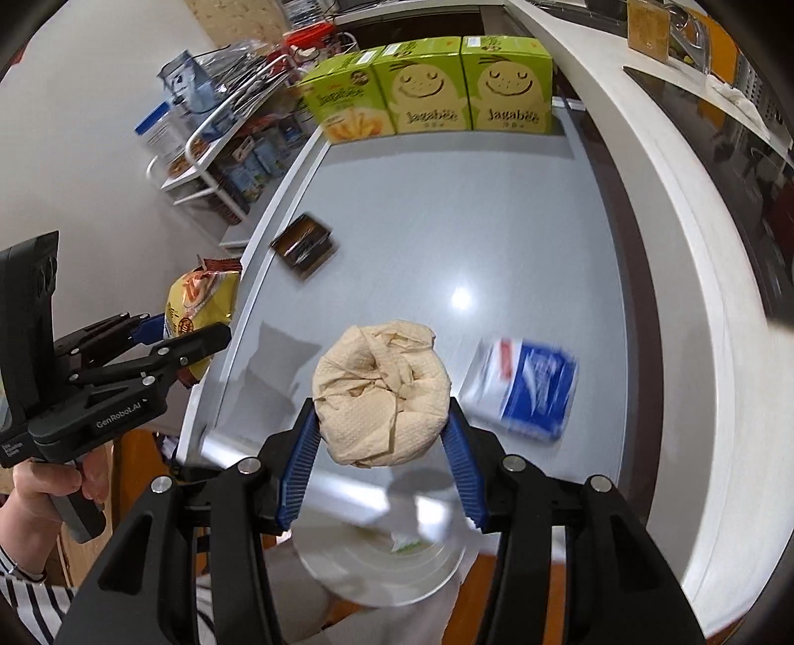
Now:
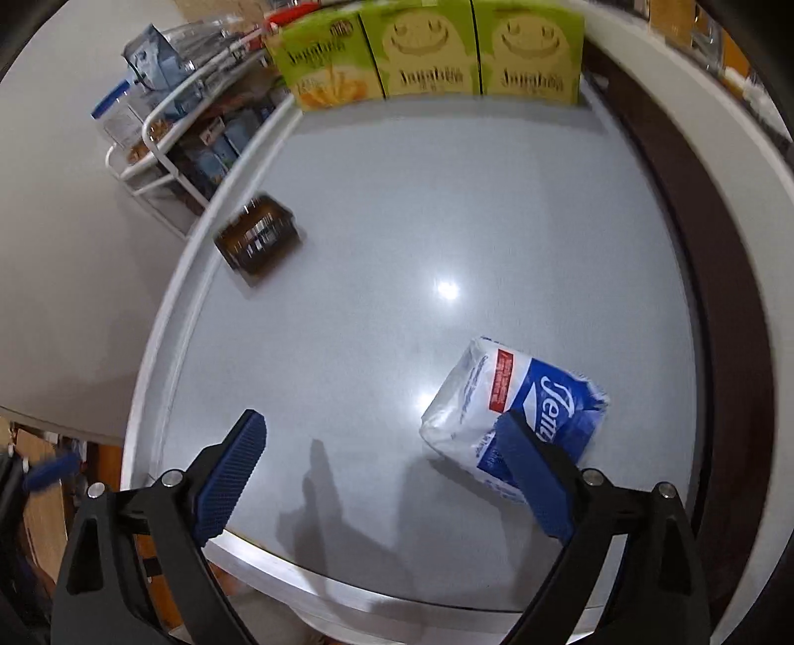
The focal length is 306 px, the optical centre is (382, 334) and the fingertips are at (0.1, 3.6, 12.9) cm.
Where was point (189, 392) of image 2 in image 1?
[244, 374]
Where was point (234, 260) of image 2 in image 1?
[284, 266]
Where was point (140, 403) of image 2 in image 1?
[200, 386]
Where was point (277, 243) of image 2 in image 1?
[317, 253]
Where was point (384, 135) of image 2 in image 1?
[395, 169]
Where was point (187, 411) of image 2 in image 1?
[242, 391]
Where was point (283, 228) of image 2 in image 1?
[323, 241]
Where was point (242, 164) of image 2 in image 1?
[285, 186]
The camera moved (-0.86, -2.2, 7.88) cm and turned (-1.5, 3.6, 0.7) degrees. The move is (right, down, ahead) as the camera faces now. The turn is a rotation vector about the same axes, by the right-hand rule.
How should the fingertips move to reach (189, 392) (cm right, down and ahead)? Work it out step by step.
Same point in image 1: (244, 374)
Lens distortion: too large to triangulate
Estimated depth ≈ 18.0 cm
Right of the camera ≈ -13.5 cm
Down from the camera ≈ 4.1 cm
Offset = (right, down, depth) - fingertips = (-13.5, 4.1, 18.0) - (0.1, 3.6, 12.9) = (-13.6, 0.5, 5.1) cm
Between the fingers? no
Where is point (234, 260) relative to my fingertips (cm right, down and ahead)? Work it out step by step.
Same point in image 1: (284, 266)
Lens distortion: too large to triangulate
Estimated depth ≈ 18.5 cm
Right of the camera ≈ -10.0 cm
Down from the camera ≈ -5.0 cm
Offset = (right, down, depth) - fingertips = (-10.0, -5.0, 18.5) - (0.1, 3.6, 12.9) = (-10.1, -8.6, 5.6) cm
Between the fingers? no
